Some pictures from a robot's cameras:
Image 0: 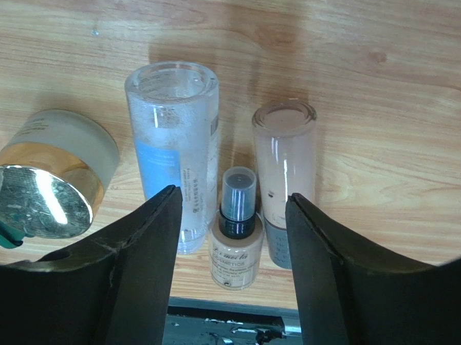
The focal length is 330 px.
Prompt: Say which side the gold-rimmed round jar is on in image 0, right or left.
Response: Left

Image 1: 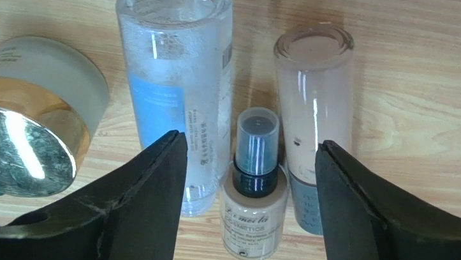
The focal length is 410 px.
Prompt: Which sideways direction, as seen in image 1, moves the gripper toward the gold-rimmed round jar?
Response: Left

